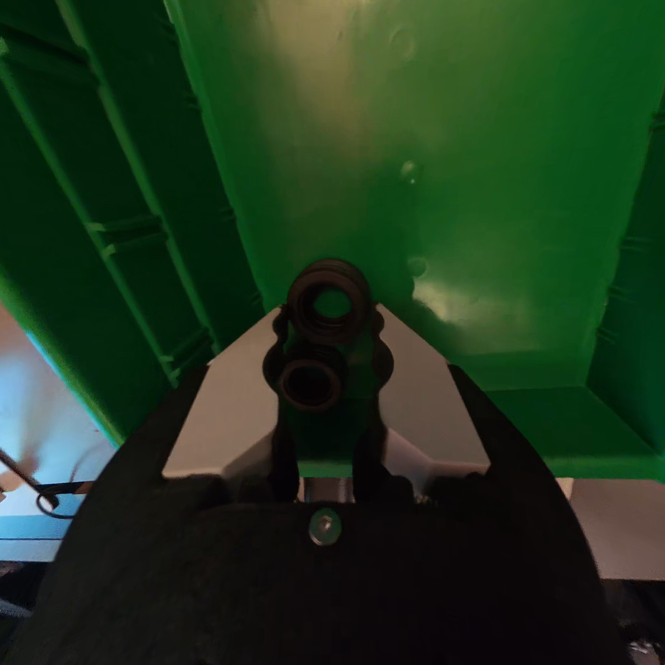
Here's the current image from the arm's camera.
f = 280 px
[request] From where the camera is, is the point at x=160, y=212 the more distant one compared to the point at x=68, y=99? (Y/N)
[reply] Y
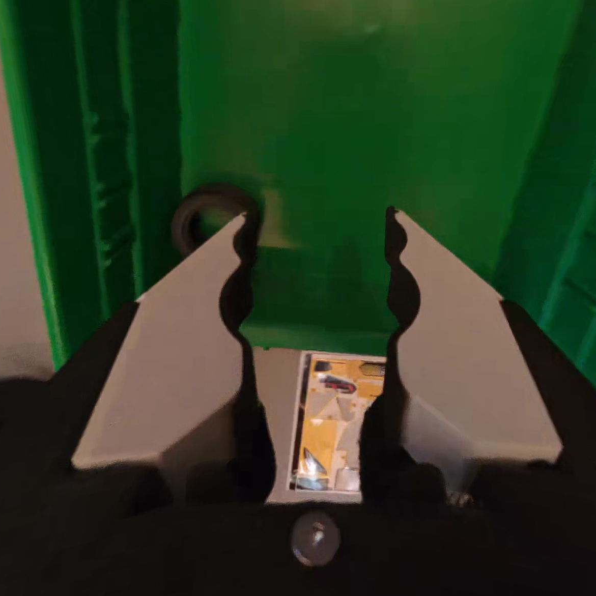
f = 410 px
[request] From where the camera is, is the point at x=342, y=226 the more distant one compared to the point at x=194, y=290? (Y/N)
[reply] Y
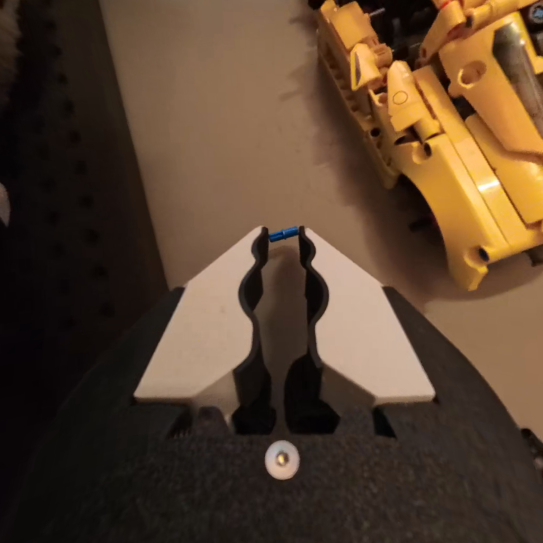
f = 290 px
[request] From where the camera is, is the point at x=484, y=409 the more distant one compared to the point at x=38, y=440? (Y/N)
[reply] N
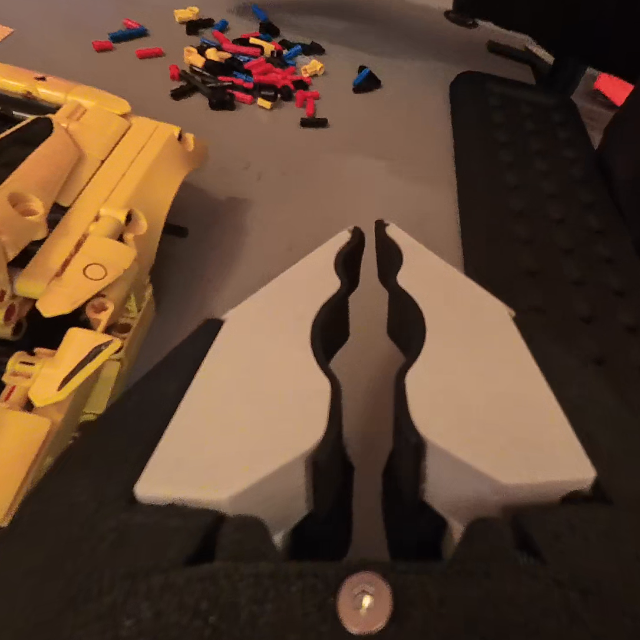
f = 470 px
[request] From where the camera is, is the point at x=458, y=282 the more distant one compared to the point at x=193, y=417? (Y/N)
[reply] Y
